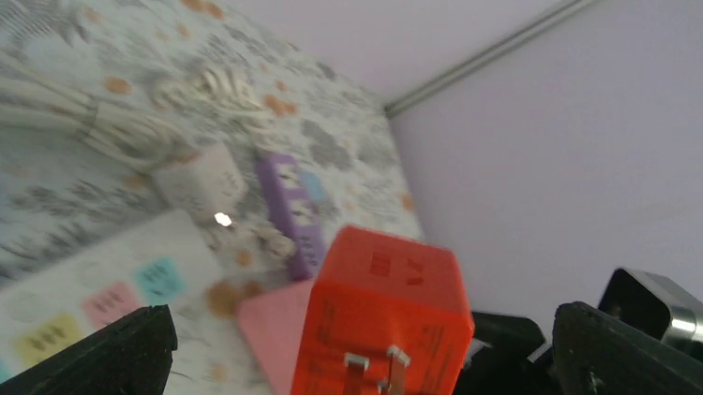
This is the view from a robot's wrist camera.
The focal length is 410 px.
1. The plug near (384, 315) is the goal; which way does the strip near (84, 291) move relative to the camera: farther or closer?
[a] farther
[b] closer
b
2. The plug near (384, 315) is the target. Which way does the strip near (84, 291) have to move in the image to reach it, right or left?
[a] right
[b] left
a
